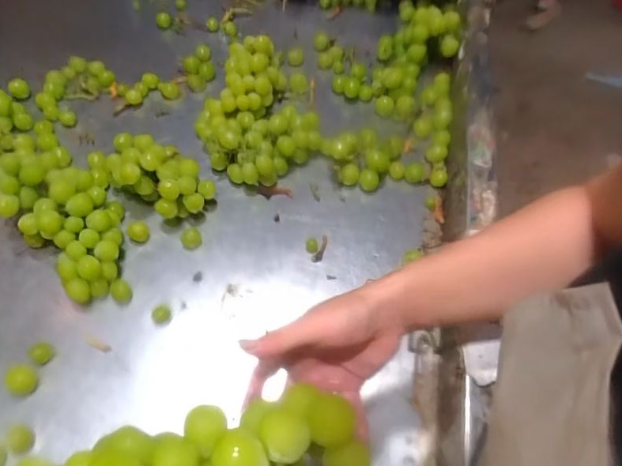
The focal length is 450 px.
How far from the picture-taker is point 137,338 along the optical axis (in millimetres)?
497

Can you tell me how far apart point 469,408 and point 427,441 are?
0.087 metres

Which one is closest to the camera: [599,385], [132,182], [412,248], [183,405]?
[599,385]

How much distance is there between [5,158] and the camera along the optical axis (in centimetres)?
50.1

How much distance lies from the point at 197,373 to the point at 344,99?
45.9cm

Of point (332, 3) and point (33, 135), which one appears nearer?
point (33, 135)

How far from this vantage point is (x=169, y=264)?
552 millimetres

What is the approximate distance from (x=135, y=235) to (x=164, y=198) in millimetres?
64

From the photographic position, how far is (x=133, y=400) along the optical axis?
1.513 feet

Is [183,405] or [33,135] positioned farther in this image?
[33,135]

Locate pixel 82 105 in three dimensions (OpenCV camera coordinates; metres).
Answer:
(-0.360, -0.201, 0.694)

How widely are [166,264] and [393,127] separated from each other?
0.385 m

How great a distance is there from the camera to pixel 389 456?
0.449 metres

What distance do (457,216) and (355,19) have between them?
1.489 ft

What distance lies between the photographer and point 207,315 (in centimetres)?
51.7

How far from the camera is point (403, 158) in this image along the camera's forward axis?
66.2 cm

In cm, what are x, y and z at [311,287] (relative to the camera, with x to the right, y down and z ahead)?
(0.0, 6.5, 53.5)

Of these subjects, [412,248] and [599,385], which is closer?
[599,385]

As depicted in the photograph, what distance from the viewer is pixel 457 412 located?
404 millimetres

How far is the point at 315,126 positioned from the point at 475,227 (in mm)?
253

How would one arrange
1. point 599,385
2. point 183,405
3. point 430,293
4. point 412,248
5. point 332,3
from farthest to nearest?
1. point 332,3
2. point 412,248
3. point 183,405
4. point 430,293
5. point 599,385

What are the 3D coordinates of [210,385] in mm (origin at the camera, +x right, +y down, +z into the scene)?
(-108, 164, 480)

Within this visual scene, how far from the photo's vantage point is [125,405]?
45.8 centimetres
